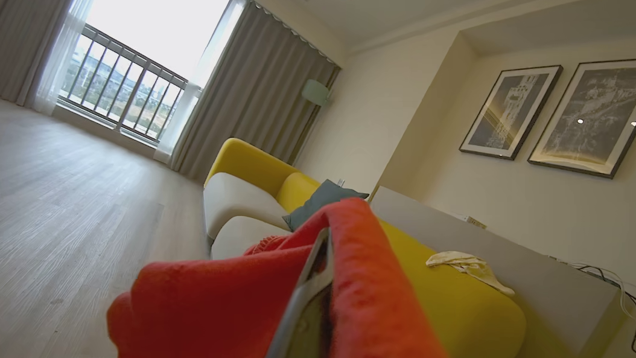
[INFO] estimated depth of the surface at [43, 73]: 100.4 in
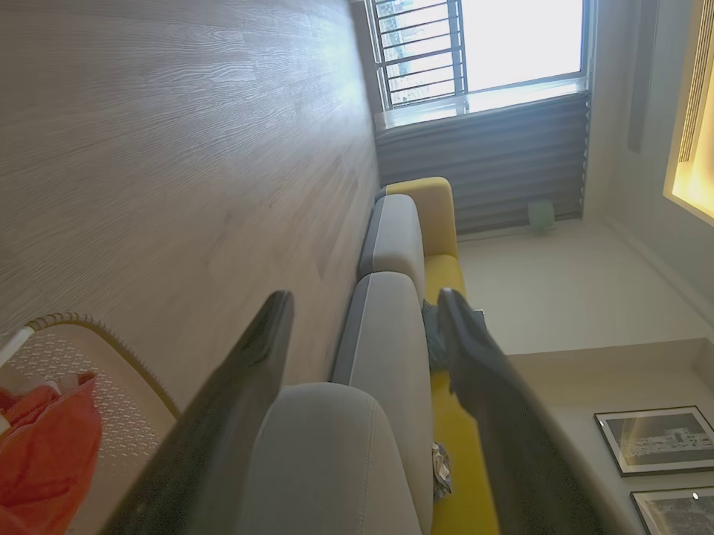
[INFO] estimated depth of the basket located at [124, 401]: 17.4 in
